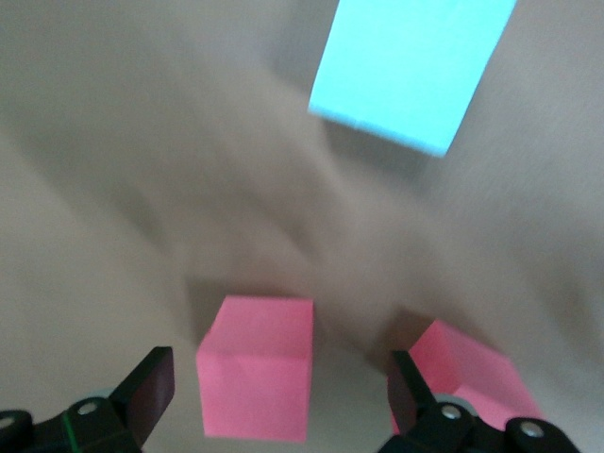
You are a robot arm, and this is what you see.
Input: State the lateral offset of the light blue block at (403, 63) with respect to the gripper tips.
A: 5 cm left
B: 5 cm right
Output: B
Input: Is the red block at (255, 354) at a distance of less than 4 cm from the tips of the gripper fingers?
A: No
B: Yes
Output: B
Input: how far is the light blue block at (403, 63) off the gripper line vertically in the hand cam
A: 13 cm up
B: 13 cm down
Output: A
